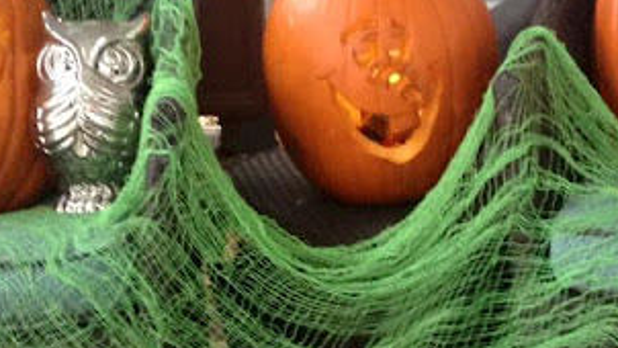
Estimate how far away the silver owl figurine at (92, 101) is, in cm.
170.2
